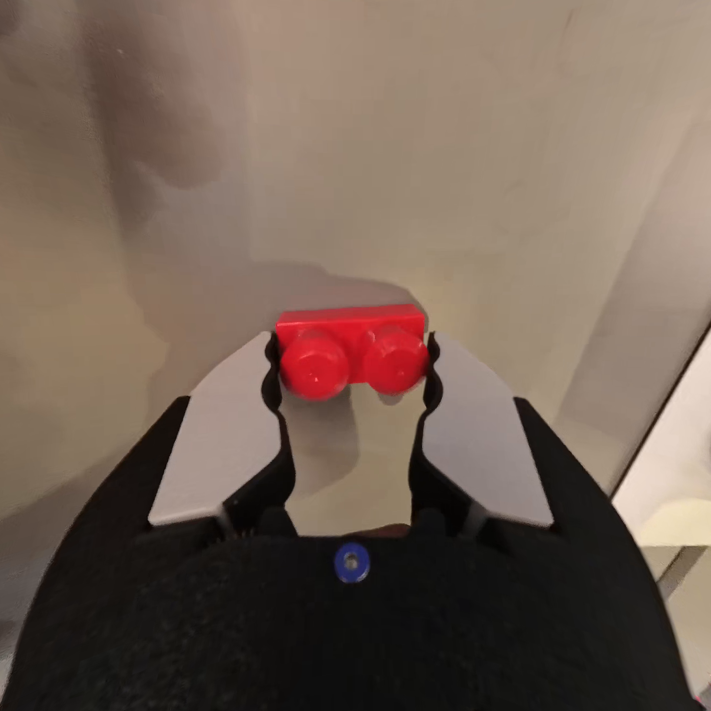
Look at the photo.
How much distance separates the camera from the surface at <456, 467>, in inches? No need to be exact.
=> Around 3 inches.
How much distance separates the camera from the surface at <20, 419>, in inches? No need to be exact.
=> Around 6 inches.
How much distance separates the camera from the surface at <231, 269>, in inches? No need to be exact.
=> Around 5 inches.
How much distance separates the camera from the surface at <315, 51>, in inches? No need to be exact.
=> Around 4 inches.
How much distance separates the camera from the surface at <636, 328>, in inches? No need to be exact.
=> Around 6 inches.
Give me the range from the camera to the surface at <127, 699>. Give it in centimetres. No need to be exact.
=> Close to 4 centimetres.
